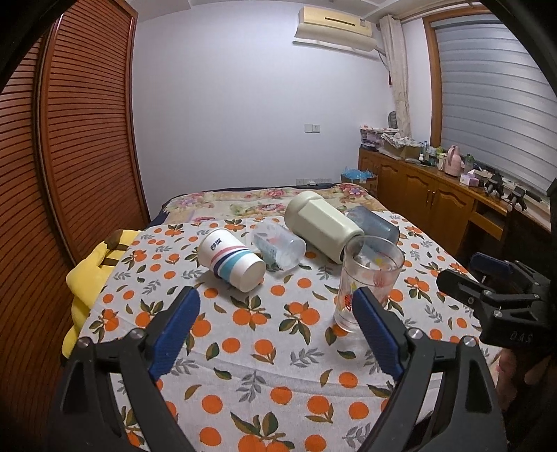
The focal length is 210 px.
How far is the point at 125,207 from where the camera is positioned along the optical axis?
939mm

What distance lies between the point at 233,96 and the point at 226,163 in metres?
0.71

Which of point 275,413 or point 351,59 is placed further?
point 351,59

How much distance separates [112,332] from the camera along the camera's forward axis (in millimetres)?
202

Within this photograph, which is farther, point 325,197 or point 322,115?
point 322,115

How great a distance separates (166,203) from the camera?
1350 mm

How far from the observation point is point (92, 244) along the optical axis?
634mm

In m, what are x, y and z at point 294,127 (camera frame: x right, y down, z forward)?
(0.188, -1.079, 2.040)

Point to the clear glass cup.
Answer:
(367, 278)

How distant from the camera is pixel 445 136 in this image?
143.9cm

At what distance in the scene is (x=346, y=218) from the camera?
0.34 metres

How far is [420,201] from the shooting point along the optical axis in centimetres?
143.0

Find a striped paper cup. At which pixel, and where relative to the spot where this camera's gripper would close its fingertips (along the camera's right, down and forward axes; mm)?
[232,258], offset (-59, 1, 148)

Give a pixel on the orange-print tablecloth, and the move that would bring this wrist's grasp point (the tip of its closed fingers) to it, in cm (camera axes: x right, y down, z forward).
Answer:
(264, 351), offset (-1.3, 9.9, 8.2)

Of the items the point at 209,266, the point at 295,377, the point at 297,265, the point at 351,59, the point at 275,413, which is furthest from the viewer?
the point at 351,59

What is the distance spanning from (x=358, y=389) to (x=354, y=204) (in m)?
1.24

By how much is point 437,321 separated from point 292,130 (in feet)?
7.15

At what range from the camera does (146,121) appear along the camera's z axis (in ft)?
5.60

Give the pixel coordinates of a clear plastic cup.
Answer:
(278, 249)

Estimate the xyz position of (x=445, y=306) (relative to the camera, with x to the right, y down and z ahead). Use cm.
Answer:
(26.4, 11.8, 24.3)

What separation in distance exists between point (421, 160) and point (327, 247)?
1.84 m
